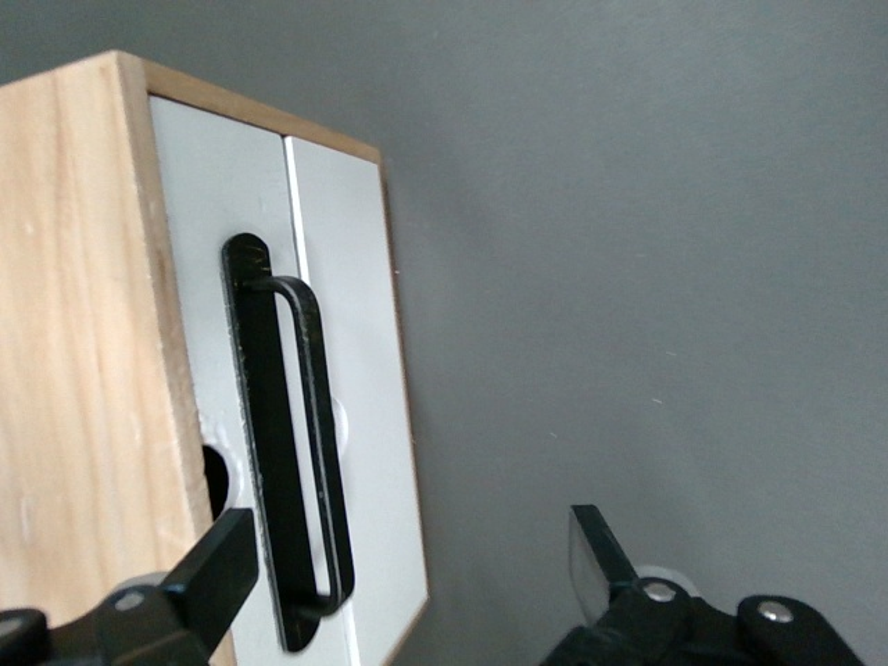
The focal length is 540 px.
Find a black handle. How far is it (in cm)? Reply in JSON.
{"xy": [300, 604], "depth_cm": 25.8}
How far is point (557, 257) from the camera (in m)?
0.36
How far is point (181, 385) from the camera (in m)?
0.21
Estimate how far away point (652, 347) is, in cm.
34.4
